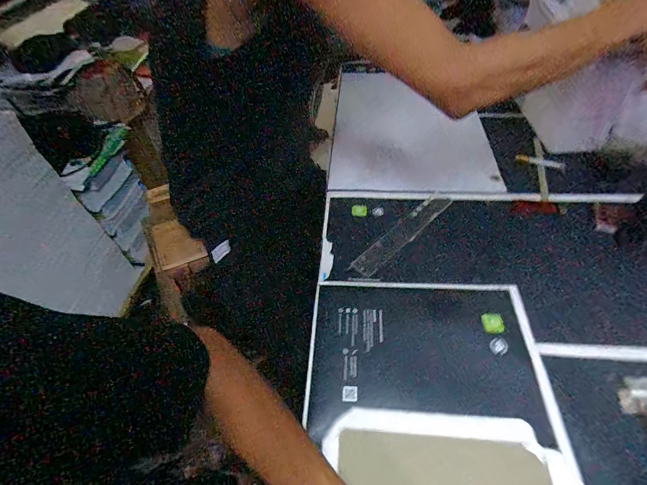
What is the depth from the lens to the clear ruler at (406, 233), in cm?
58.2
